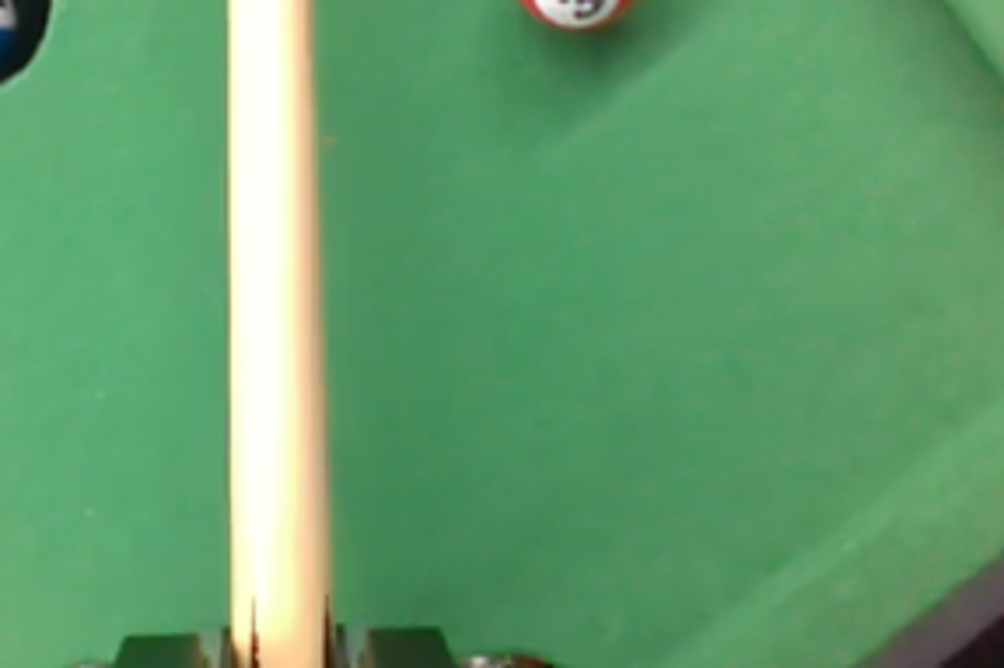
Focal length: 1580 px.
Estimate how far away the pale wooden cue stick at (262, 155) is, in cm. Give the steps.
True span ≈ 1.1 cm
Edge pixels: (227, 155), (314, 155)
Span in pixels = 314 - 227 = 87 px
Depth = focal length × true span / span in pixels = 1580 × 1.1 / 87 = 20.0 cm
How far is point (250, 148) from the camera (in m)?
0.193
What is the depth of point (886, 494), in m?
0.290
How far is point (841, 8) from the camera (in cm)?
29.9
